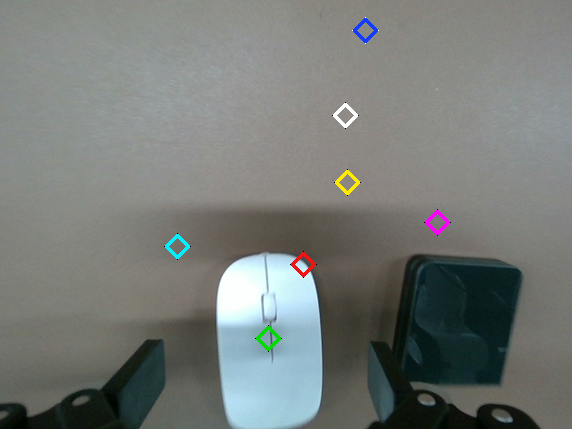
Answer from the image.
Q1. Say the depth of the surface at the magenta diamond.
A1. about 21.7 cm

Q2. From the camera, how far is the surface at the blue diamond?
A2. about 19.2 cm

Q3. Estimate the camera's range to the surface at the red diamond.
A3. about 19.5 cm

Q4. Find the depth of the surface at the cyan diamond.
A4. about 19.7 cm

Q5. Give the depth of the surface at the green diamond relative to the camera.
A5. about 18.5 cm

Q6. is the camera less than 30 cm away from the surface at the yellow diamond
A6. yes

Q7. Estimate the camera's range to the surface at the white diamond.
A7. about 19.8 cm

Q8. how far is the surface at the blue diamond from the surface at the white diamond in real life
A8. about 4.7 cm

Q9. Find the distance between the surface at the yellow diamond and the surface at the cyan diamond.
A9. about 10.5 cm

